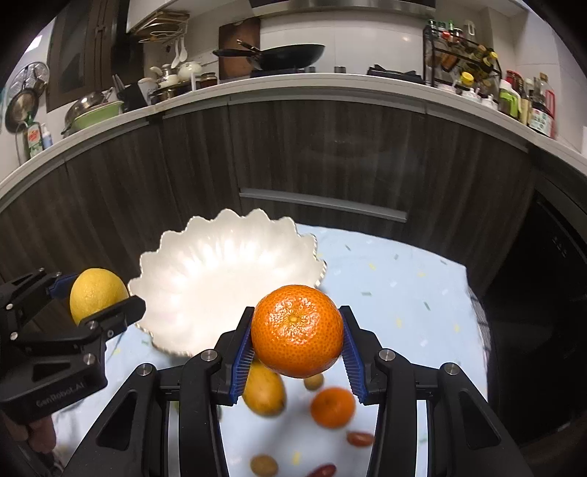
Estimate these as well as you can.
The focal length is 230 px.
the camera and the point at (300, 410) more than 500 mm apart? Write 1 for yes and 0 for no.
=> 0
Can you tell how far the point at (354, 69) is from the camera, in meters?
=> Around 0.810 m.
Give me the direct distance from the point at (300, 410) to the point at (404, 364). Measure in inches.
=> The distance is about 7.7 in.
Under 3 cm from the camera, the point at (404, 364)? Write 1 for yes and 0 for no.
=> 0
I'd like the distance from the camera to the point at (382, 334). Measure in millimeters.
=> Maybe 278 mm.
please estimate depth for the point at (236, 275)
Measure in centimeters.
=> Around 36.8 cm.
